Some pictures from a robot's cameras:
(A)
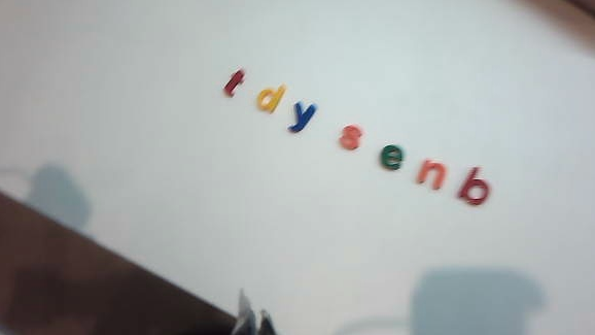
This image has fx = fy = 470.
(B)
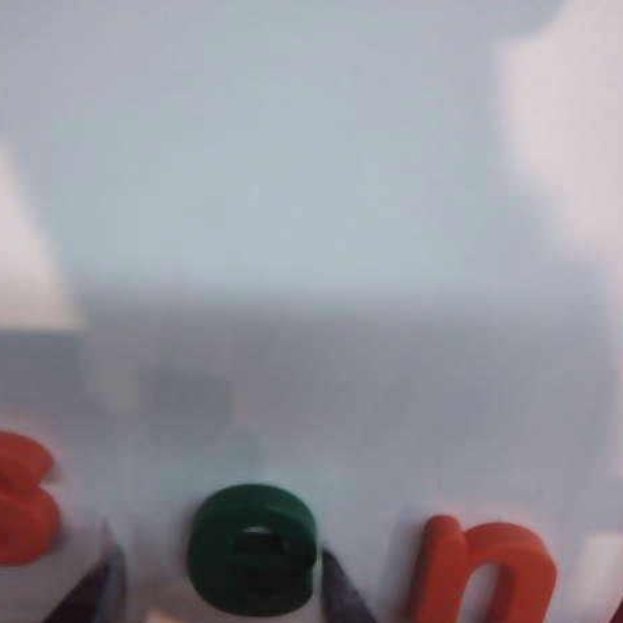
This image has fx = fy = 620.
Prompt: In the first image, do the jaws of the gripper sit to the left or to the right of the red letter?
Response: left

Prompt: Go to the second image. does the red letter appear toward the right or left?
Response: left

